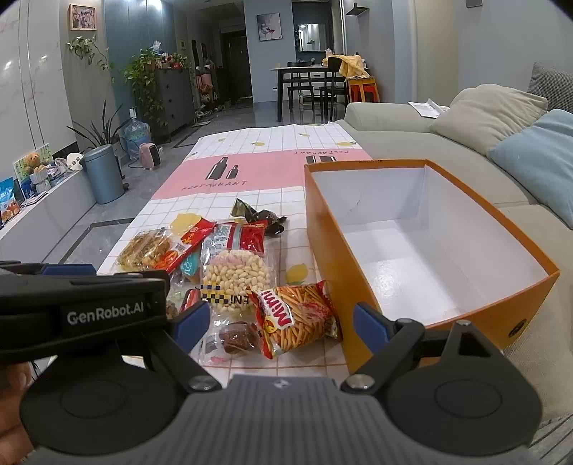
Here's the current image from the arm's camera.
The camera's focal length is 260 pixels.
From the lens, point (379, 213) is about 0.43 meters away.
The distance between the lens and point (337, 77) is 2.89 meters.
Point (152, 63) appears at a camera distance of 2.35 meters.
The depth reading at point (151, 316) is 0.09 meters.
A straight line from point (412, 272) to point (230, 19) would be 6.09 meters long.
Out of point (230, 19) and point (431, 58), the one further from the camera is point (230, 19).
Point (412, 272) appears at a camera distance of 0.34 meters.
